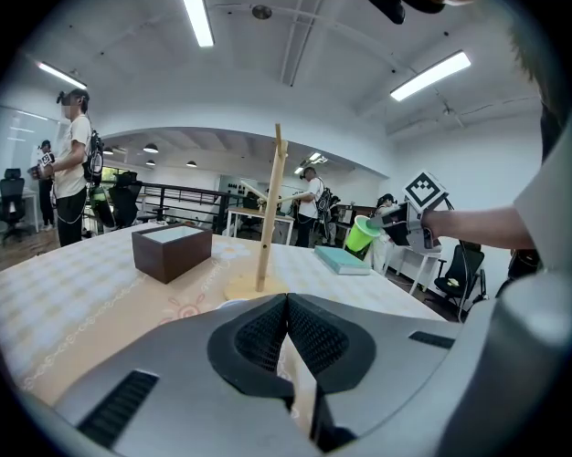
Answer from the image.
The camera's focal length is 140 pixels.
Query: is the tree at (269,215) closer than 0.1 m to the camera
Result: No.
Query: How far does the spot at pixel (322,321) lie from the point of view of this shot?
Result: Around 0.069 m.
Query: How far away does the spot at pixel (301,303) sit from the point where this was shot?
Result: Around 0.090 m.
Query: What is the Euclidean distance between the spot at pixel (322,321) and the tree at (269,215)?
Result: Around 0.223 m.
Query: How far back from the lens is the spot at pixel (377,314)?
Result: Around 0.066 m.
Query: What is the true 3D distance from the spot at pixel (377,314) to the spot at pixel (375,124)?
Result: Around 4.020 m.
Query: Range to the spot at pixel (375,124)?
Result: Around 2.460 m.
Query: Please tell me the depth of the spot at pixel (377,189) as seen from the camera.
Result: Around 3.271 m.
